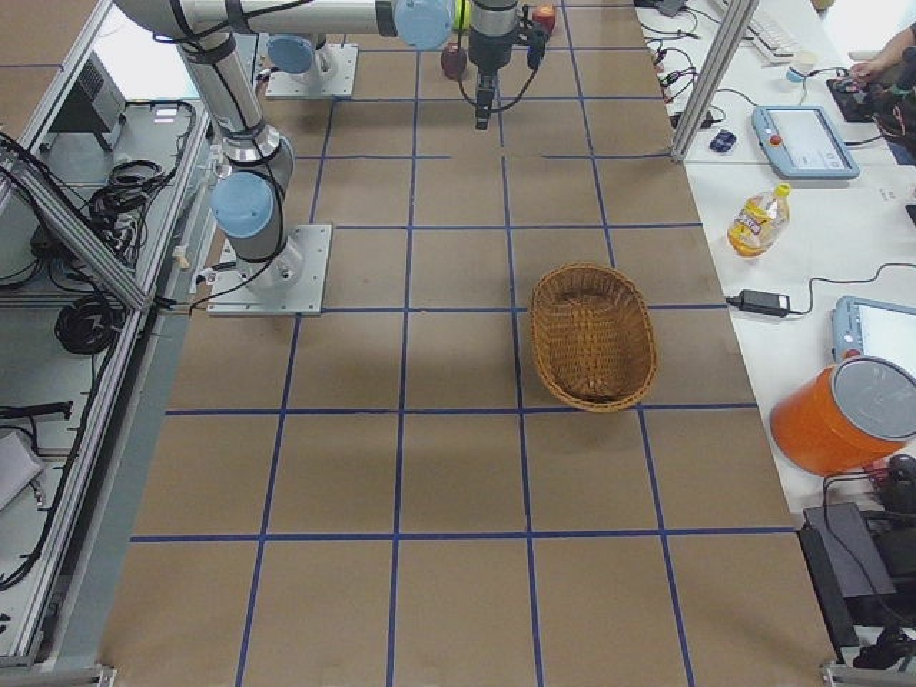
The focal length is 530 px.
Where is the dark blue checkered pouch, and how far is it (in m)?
(723, 140), 1.521 m
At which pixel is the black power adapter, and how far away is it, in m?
(773, 304), 1.252 m
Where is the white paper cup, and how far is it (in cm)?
(802, 63), 162.7 cm
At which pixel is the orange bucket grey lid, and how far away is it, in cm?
(850, 414), 91.7 cm
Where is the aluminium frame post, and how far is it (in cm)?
(734, 29), 109.7 cm
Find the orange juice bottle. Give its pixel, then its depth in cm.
(760, 218), 126.4 cm
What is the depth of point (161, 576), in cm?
91.5
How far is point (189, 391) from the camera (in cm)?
108.6
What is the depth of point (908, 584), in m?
0.894
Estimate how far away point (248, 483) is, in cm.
99.5
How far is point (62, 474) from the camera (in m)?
1.654
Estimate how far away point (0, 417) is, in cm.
174.3
